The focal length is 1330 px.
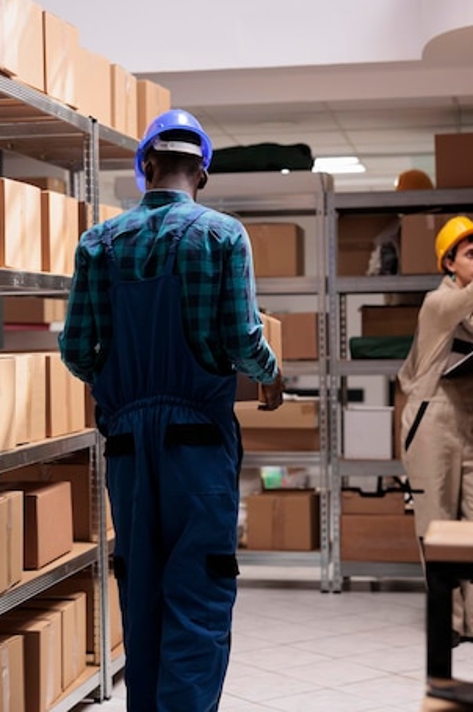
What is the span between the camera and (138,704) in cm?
383

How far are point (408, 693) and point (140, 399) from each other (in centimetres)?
228

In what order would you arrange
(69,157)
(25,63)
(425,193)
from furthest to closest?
(425,193), (69,157), (25,63)

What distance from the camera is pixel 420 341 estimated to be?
6325 mm

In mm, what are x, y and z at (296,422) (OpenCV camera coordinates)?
(358, 396, 7937)

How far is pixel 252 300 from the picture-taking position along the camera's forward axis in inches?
149

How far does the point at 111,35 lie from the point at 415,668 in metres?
4.00

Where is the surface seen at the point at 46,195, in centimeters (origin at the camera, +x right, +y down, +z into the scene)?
(-69, -58, 480)

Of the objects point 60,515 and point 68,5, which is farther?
point 68,5

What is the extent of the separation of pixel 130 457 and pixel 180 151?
90cm

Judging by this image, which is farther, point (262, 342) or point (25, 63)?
point (25, 63)

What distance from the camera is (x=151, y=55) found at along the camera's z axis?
25.0 feet

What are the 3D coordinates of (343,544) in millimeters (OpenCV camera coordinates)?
(626, 1102, 7802)

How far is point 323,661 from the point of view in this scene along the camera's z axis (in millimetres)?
6020

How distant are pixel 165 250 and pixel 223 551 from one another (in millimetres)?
863

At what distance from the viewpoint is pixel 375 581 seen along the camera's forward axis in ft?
26.5

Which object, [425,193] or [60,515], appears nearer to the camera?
[60,515]

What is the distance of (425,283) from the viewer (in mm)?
7746

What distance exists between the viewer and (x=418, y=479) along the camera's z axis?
6234mm

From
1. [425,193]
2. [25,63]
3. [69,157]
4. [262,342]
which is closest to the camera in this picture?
[262,342]

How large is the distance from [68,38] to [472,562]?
11.1 ft

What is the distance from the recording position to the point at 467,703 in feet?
6.64

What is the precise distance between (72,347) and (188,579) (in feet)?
2.42
